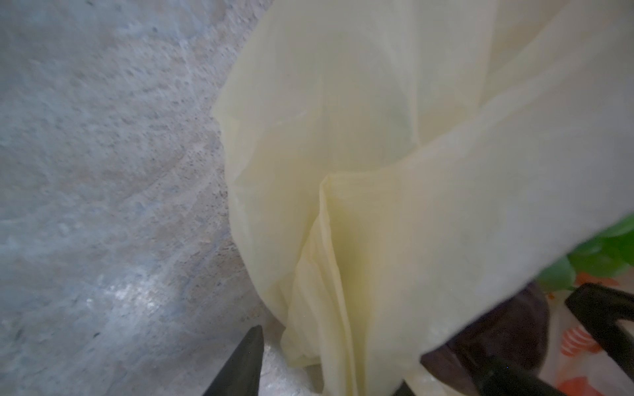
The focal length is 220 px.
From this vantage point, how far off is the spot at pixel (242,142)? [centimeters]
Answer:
About 9.2 centimeters.
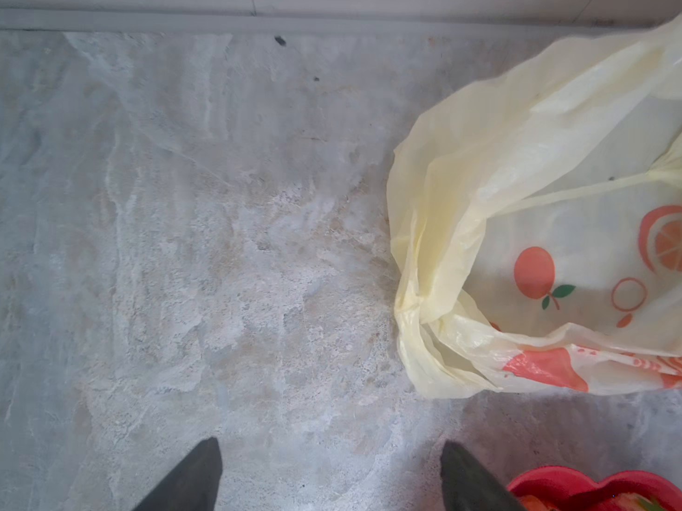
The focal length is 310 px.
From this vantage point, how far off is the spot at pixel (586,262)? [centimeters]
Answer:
About 27.8 centimeters.
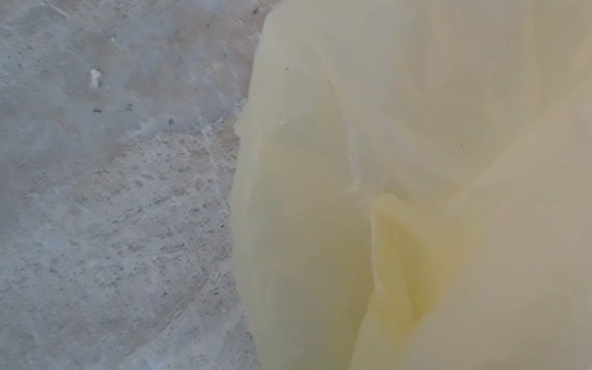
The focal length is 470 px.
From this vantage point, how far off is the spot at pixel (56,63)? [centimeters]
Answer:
About 14.4 centimeters.
